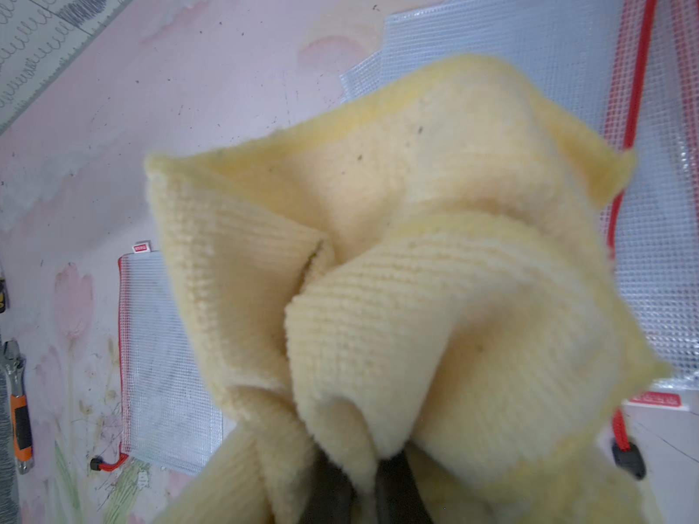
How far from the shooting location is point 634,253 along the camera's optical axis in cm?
18.2

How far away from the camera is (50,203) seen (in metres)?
0.477

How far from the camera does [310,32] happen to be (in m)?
0.288

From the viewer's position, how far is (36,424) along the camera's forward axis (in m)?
0.484

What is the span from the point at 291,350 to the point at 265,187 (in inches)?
1.48

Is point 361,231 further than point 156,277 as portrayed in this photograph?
No

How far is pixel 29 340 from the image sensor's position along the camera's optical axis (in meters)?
0.497

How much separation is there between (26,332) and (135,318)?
0.286 meters

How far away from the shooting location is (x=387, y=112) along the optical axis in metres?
0.066

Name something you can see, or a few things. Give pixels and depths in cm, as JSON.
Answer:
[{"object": "bunched yellow cloth", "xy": [396, 272], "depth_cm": 5.8}, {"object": "stacked document bags", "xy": [669, 272], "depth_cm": 17.5}, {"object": "orange-handled wrench", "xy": [18, 408], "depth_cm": 49.8}]

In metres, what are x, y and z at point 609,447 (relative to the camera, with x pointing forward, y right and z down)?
(0.190, 0.173, 0.115)

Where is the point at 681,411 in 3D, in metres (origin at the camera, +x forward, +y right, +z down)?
(0.176, 0.205, 0.086)

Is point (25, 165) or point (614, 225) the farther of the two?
point (25, 165)

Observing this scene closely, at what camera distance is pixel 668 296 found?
17.6 cm

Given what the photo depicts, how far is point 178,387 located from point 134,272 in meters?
0.151

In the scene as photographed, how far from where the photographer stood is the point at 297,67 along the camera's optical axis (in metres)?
0.293

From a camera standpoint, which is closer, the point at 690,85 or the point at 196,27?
the point at 690,85

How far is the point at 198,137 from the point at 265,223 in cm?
34.4
